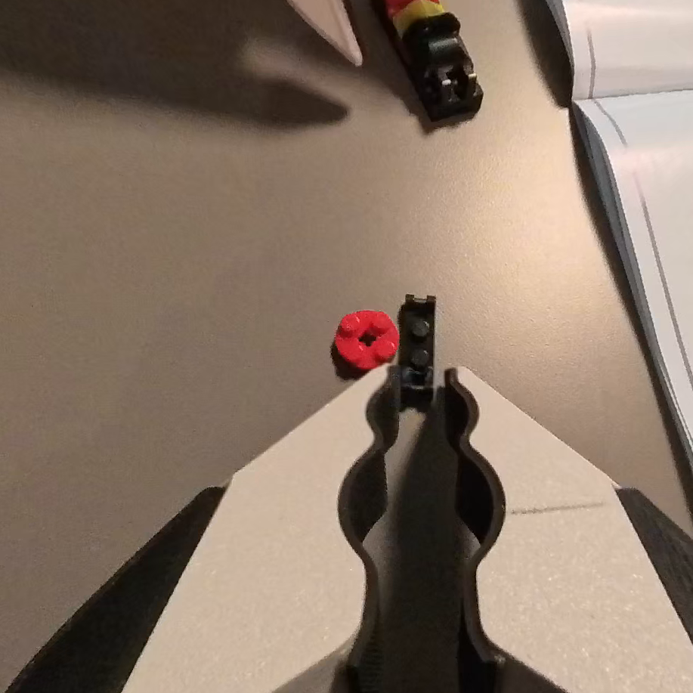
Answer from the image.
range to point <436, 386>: 15 cm.
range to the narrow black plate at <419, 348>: 16 cm.
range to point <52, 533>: 14 cm.
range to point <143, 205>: 18 cm.
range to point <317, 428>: 11 cm.
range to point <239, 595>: 8 cm.
